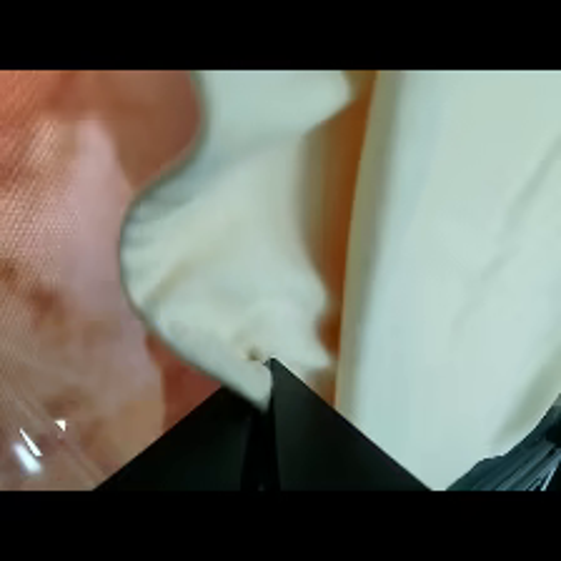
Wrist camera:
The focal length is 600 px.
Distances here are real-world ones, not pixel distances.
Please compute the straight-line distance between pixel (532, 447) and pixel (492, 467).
12.4 cm
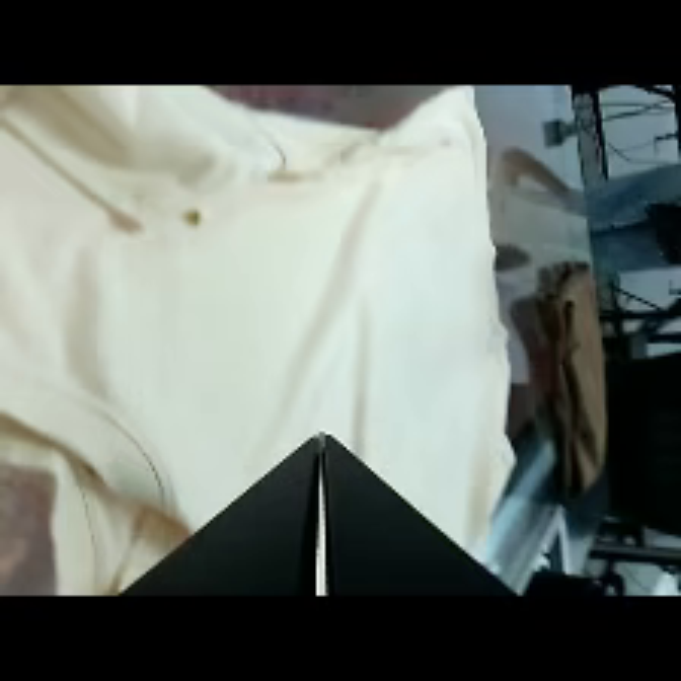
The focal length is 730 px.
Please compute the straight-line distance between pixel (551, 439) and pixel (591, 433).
8.0 cm
